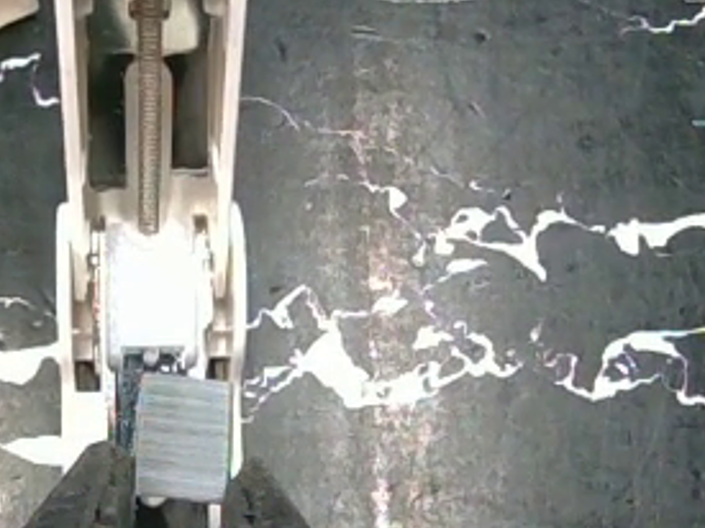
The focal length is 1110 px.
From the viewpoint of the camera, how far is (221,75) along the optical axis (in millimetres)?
138

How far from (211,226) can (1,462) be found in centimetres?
5.1

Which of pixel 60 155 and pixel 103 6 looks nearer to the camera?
pixel 103 6

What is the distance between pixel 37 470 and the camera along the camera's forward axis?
168 mm

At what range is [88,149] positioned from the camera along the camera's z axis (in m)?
0.153

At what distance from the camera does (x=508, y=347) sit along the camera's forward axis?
0.189 meters

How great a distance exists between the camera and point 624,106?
206 mm

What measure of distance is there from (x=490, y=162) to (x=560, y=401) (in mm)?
42

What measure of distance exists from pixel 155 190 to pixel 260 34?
0.170 feet

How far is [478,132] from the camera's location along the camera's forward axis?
0.652 ft

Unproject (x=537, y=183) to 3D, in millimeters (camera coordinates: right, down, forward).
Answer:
(31, -14, 198)

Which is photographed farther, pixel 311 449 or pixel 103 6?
pixel 311 449

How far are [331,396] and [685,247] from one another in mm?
68

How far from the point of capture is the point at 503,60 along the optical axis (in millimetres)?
204

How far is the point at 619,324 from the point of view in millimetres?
194

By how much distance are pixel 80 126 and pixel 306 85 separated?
0.058 m

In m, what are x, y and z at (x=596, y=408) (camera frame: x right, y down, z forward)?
(0.039, 0.024, 0.189)

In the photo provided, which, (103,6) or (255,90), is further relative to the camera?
(255,90)

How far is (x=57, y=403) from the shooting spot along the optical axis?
0.561ft

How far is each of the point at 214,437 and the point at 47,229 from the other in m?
0.055

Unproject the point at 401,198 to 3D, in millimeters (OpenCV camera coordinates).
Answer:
(7, -11, 193)
